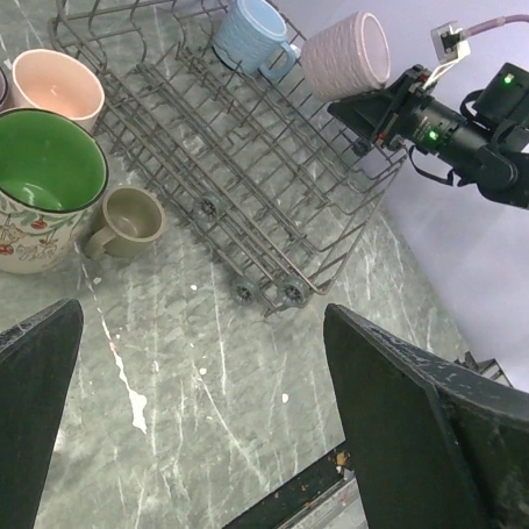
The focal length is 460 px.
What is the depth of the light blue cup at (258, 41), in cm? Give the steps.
True span ≈ 11.2 cm
Edge pixels: (243, 73), (275, 9)
Apparent span = sqrt((275 - 243)^2 + (73 - 9)^2) = 72 px
Distance from the camera = focal length * true span / apparent span = 460 * 11.2 / 72 = 71.6 cm
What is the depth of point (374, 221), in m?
0.785
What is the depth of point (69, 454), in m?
0.369
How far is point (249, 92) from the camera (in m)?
0.763
